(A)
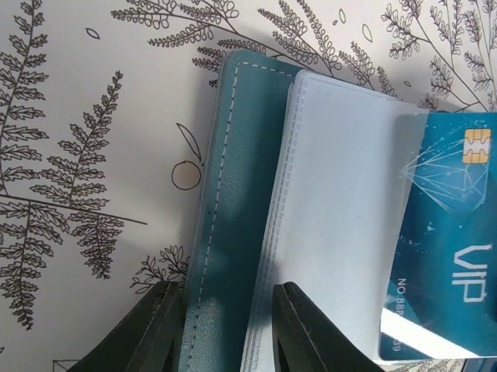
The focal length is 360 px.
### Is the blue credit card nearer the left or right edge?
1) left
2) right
2

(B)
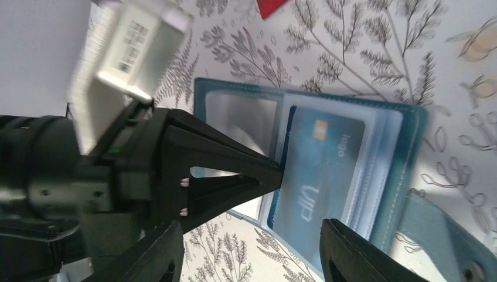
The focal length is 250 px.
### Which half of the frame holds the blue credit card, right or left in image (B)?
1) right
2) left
1

